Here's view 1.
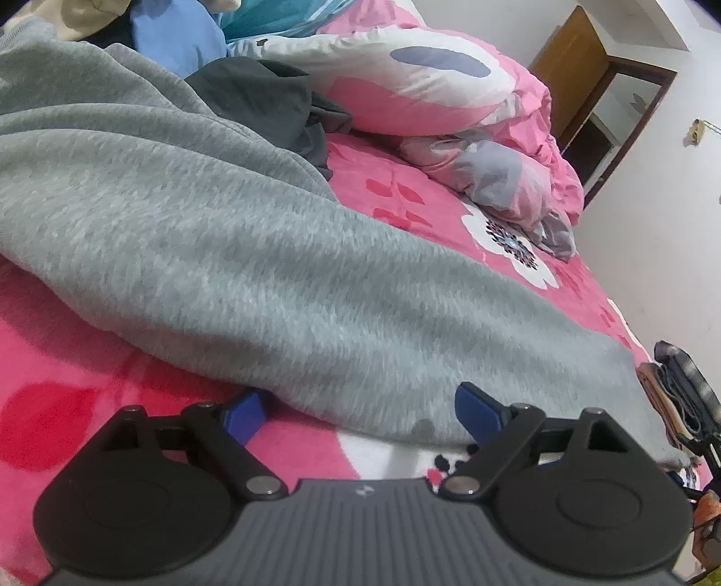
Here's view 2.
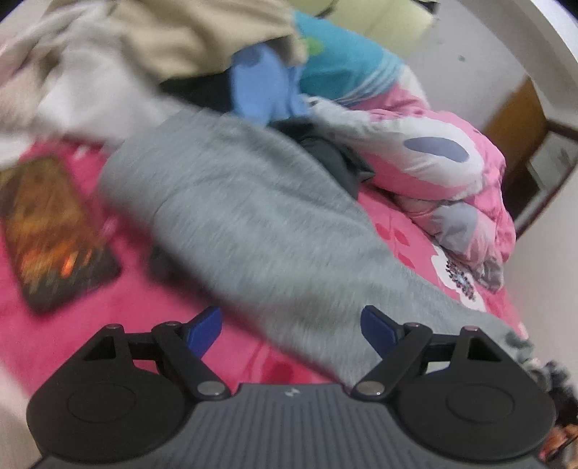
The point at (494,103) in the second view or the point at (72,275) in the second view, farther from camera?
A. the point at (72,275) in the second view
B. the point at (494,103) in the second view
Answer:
B. the point at (494,103) in the second view
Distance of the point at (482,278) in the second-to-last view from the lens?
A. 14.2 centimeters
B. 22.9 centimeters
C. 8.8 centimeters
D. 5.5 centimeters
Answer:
B. 22.9 centimeters
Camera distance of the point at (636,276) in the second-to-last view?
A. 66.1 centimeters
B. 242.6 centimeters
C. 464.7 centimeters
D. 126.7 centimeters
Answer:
D. 126.7 centimeters
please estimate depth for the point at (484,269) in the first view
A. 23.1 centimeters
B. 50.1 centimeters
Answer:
A. 23.1 centimeters
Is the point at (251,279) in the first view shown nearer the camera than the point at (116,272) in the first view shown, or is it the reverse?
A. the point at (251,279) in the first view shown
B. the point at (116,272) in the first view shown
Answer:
B. the point at (116,272) in the first view shown
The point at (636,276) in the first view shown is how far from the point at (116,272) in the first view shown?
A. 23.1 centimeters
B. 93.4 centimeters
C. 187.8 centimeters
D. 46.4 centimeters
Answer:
C. 187.8 centimeters
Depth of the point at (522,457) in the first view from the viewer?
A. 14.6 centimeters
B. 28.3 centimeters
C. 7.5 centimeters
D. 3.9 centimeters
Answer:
C. 7.5 centimeters
